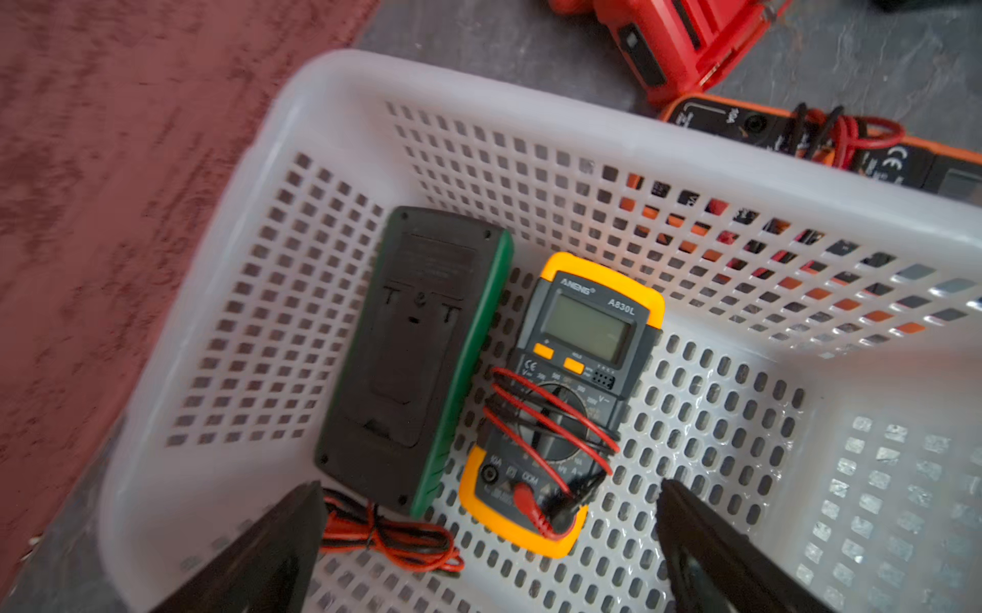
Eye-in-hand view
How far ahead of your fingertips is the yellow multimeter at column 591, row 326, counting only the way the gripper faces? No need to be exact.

0.10 m ahead.

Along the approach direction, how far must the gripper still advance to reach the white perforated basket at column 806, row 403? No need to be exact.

About 0.08 m along the axis.

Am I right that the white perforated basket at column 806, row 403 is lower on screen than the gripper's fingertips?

No.

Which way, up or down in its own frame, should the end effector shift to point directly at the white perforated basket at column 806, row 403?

Go down.

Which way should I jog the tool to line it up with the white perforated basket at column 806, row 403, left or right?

Right, that's it.

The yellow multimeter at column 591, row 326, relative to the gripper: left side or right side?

My answer: right.

